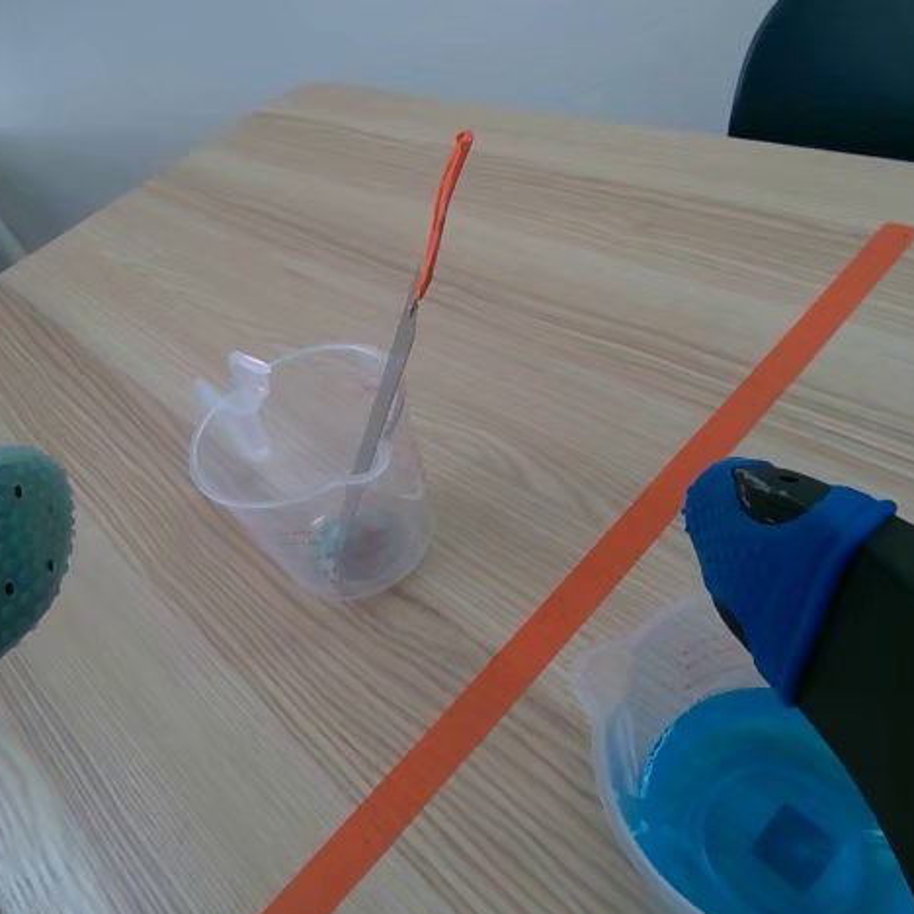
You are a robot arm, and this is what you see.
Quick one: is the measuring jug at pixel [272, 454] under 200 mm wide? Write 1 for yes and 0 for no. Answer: 1
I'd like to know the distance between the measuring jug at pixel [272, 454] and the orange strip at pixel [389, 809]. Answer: around 163 mm
